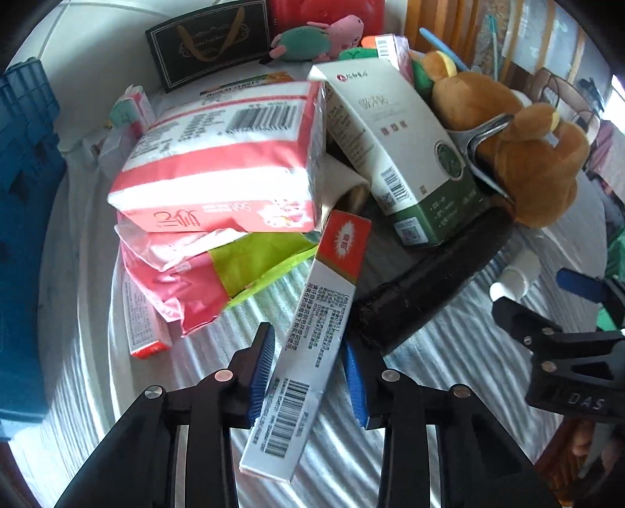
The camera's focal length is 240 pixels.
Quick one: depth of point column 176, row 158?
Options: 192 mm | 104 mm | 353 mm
104 mm

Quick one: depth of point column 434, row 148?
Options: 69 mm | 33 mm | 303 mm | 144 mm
144 mm

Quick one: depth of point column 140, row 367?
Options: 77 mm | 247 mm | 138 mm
138 mm

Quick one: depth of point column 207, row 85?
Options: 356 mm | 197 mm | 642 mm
356 mm

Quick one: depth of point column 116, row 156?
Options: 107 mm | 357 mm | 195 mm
195 mm

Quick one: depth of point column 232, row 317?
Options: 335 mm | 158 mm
158 mm

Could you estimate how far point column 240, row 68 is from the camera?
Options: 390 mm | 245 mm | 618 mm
390 mm

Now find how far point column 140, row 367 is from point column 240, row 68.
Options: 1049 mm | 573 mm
573 mm

